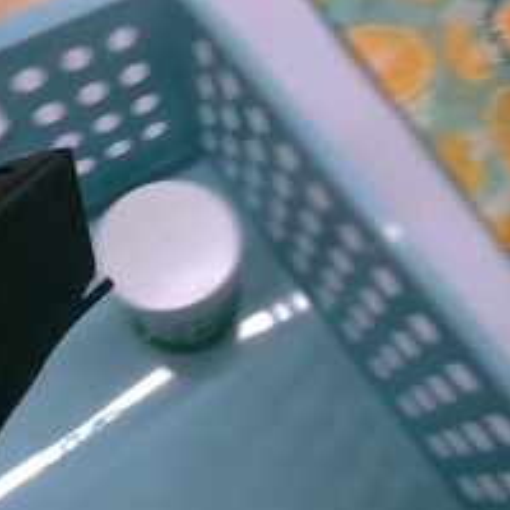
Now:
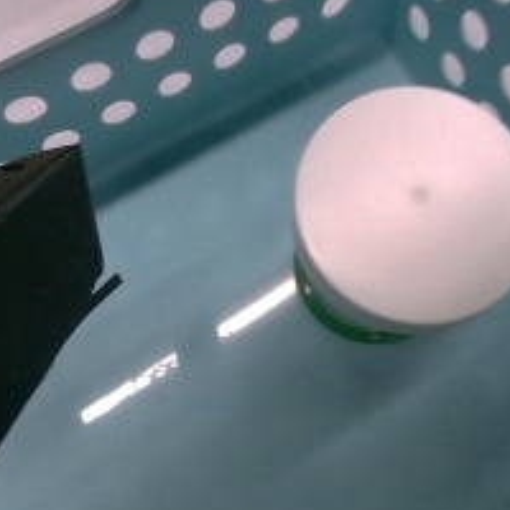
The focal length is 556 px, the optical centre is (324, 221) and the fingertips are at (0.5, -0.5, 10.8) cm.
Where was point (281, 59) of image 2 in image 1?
[124, 166]
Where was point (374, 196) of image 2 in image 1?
[143, 244]
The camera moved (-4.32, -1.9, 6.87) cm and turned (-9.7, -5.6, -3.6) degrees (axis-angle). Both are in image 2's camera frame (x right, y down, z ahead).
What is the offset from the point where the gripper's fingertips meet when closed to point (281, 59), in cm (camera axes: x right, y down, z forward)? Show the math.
In image 1: (124, 166)
Lens distortion: small
Corrected for the turn = (124, 166) rotated by (9.7, 5.6, 3.6) degrees = (185, 61)
Parallax in x = 185 − 281 = -96 px
Pixels from centre = 185 − 324 = -139 px
Depth = (focal length × move right − pixels from centre × move ahead) / parallax = (556 × (-4.32) − (-139) × 6.87) / (-96) = (-2401.92 − (-954.93)) / (-96) = -1446.99 / (-96) = 15.1 cm
Right of the camera = (x − centre x) × depth / focal length = (281 − 324) × 15.1 / 556 = -1.2 cm
Down from the camera = (y − centre y) × depth / focal length = (59 − 221) × 15.1 / 556 = -4.4 cm
Offset = (right, down, depth) − fingertips = (-1.2, -4.4, 15.1) − (0.5, -0.5, 10.8) = (-1.7, -3.9, 4.3) cm
Between the fingers? no
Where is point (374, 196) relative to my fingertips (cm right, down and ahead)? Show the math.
In image 1: (143, 244)
Lens distortion: small
Corrected for the turn = (143, 244) rotated by (9.7, 5.6, 3.6) degrees = (202, 141)
Parallax in x = 202 − 374 = -172 px
Pixels from centre = 202 − 324 = -122 px
Depth = (focal length × move right − pixels from centre × move ahead) / parallax = (556 × (-4.32) − (-122) × 6.87) / (-172) = (-2401.92 − (-838.14)) / (-172) = -1563.78 / (-172) = 9.1 cm
Right of the camera = (x − centre x) × depth / focal length = (374 − 324) × 9.1 / 556 = 0.8 cm
Down from the camera = (y − centre y) × depth / focal length = (196 − 221) × 9.1 / 556 = -0.4 cm
Offset = (right, down, depth) − fingertips = (0.8, -0.4, 9.1) − (0.5, -0.5, 10.8) = (0.3, 0.1, -1.7) cm
Between the fingers? yes
